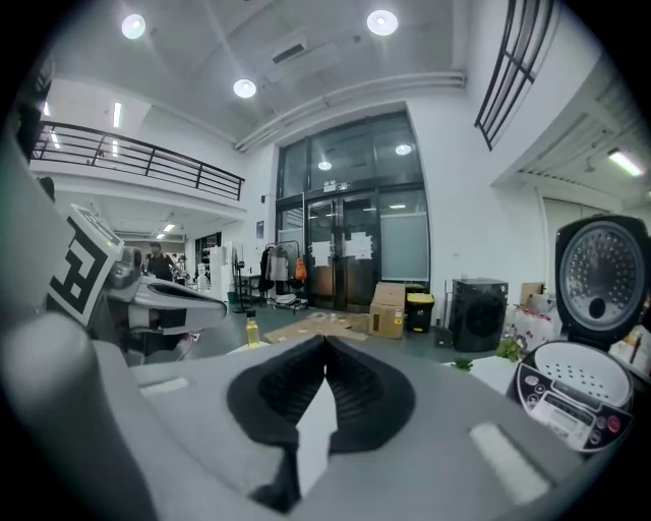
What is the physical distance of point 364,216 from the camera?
2.98 metres

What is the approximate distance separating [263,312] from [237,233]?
8.681 ft

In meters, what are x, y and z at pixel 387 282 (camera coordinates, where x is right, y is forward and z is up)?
(1.148, 2.814, -0.384)

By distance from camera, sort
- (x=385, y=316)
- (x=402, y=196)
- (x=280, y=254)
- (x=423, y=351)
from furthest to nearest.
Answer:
(x=280, y=254) → (x=402, y=196) → (x=385, y=316) → (x=423, y=351)

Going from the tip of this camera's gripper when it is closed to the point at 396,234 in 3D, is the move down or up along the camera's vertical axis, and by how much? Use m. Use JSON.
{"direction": "up", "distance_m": 0.584}

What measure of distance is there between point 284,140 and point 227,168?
1787 millimetres

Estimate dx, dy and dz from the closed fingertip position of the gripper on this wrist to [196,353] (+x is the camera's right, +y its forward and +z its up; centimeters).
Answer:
(-159.8, 126.5, -107.1)

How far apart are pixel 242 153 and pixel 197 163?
1600mm

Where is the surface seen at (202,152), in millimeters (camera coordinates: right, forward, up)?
(-3187, 2757, 2831)

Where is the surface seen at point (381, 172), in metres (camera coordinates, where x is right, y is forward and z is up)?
(1.114, 2.759, 1.834)

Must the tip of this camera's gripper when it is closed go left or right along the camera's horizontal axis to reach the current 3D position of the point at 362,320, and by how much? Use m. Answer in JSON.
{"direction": "right", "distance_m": 0.658}

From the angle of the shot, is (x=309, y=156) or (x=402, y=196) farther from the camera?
(x=309, y=156)

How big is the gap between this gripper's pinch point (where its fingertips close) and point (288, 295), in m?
3.75

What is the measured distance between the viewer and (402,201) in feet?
8.77

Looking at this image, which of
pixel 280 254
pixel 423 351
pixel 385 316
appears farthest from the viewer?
pixel 280 254

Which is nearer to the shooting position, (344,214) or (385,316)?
(385,316)

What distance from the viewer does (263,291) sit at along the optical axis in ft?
11.52

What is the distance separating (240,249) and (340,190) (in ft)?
10.20

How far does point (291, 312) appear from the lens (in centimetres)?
310.5

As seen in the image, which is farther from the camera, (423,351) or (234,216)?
(234,216)

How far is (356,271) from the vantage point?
309.0cm

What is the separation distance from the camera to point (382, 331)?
6.602ft

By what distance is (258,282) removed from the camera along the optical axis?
3.42 m

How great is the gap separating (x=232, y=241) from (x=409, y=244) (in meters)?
4.48

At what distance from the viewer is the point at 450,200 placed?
6.676 ft

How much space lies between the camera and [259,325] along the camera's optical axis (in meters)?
2.42

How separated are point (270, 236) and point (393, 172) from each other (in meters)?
3.18
